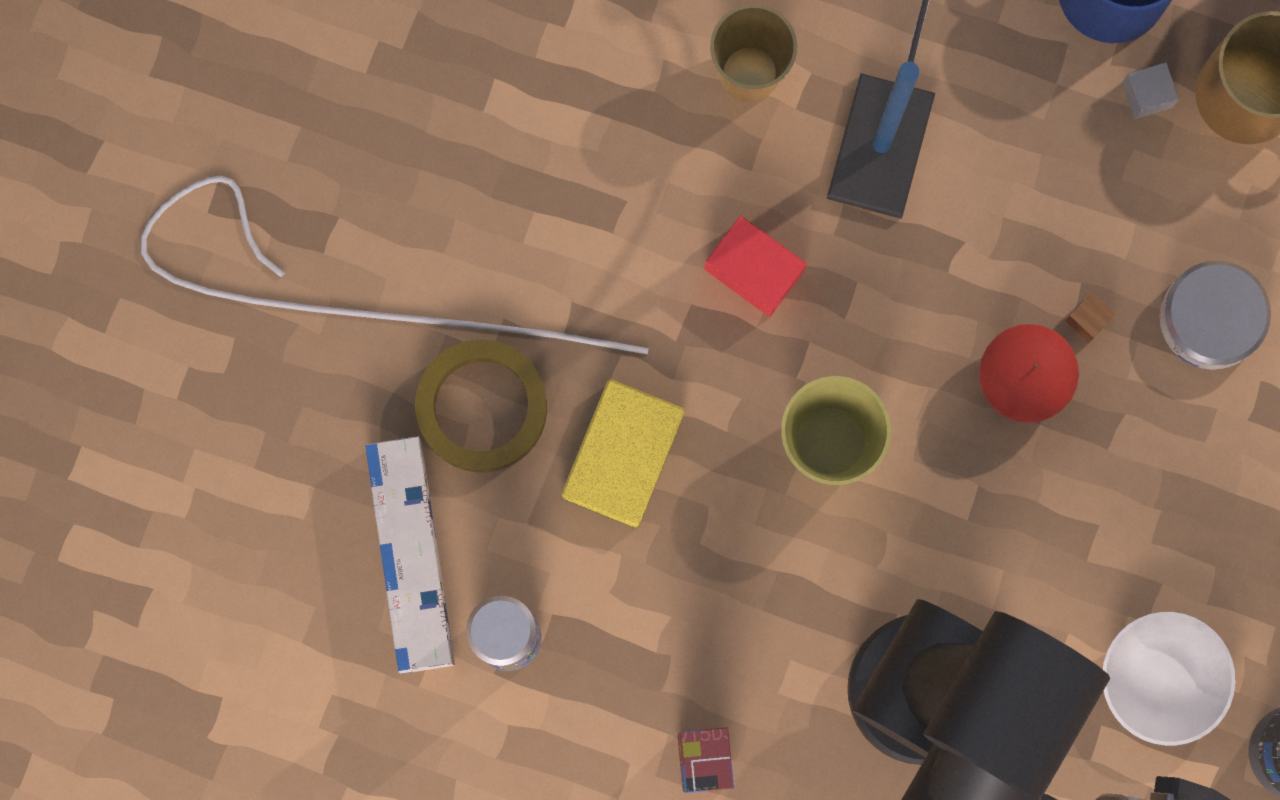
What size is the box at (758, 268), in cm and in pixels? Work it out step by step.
Physical size ≈ 6.8 cm
Opposite edges: (721, 241), (789, 291)
Apparent size = √((789 - 721)² + (291 - 241)²) = 84 px
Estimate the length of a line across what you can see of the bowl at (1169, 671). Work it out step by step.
Physical size ≈ 10.4 cm
Opposite edges: (1169, 612), (1169, 744)
Apparent size = 744 - 612 = 132 px
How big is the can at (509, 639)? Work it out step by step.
Physical size ≈ 5.9 cm
Opposite edges: (476, 606), (530, 660)
Apparent size = √((530 - 476)² + (660 - 606)²) = 76 px
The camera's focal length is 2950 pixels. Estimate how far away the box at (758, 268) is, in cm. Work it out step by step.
Distance = focal length · physical size / apparent size = 2950 · 6.8 / 84 = 238.8 cm
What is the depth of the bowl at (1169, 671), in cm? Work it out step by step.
Distance = focal length · physical size / apparent size = 2950 · 10.4 / 132 = 232.4 cm
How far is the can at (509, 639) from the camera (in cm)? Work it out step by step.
Distance = focal length · physical size / apparent size = 2950 · 5.9 / 76 = 229.0 cm
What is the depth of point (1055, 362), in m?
2.327
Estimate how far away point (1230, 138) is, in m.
2.413
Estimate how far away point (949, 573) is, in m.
2.377
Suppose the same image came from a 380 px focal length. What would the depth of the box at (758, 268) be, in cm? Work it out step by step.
Distance = focal length · physical size / apparent size = 380 · 6.8 / 84 = 30.8 cm
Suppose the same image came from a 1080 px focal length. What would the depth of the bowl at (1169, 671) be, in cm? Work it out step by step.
Distance = focal length · physical size / apparent size = 1080 · 10.4 / 132 = 85.1 cm
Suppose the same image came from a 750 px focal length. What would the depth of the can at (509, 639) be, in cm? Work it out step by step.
Distance = focal length · physical size / apparent size = 750 · 5.9 / 76 = 58.2 cm
